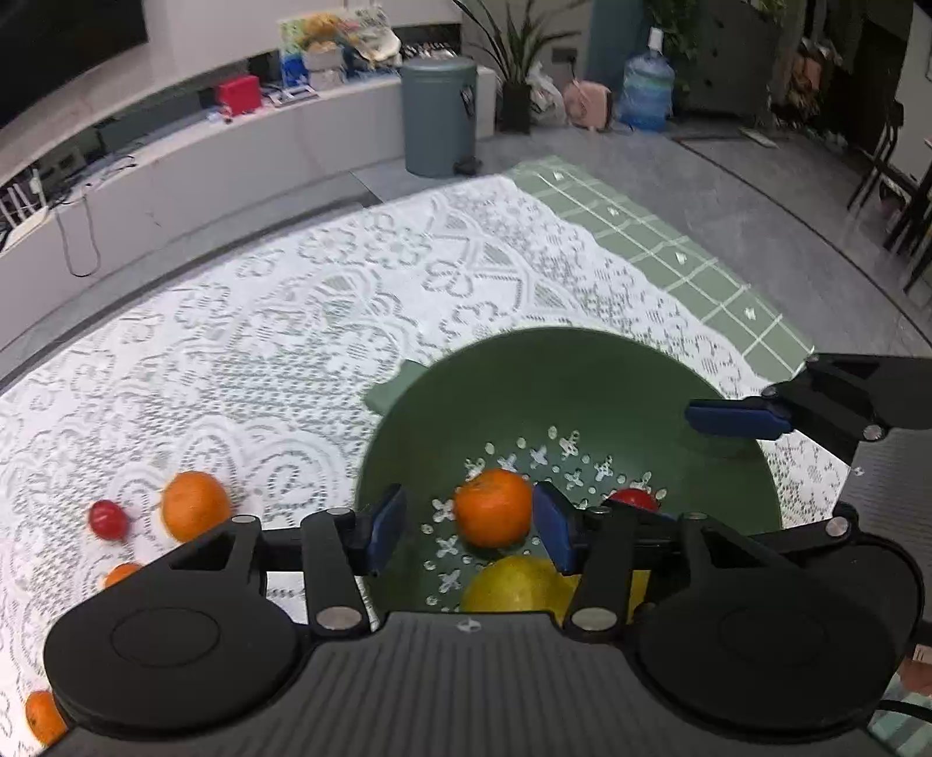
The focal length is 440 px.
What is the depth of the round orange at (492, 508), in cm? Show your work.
True size ≈ 4.2 cm
Edges: (492, 469), (492, 547)
Size in pixels = 547 − 469 = 78 px
Depth = focal length × true size ÷ size in pixels = 440 × 4.2 ÷ 78 = 23.7 cm
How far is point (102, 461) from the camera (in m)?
0.25
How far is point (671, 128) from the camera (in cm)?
191.2
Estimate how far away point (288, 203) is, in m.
1.26
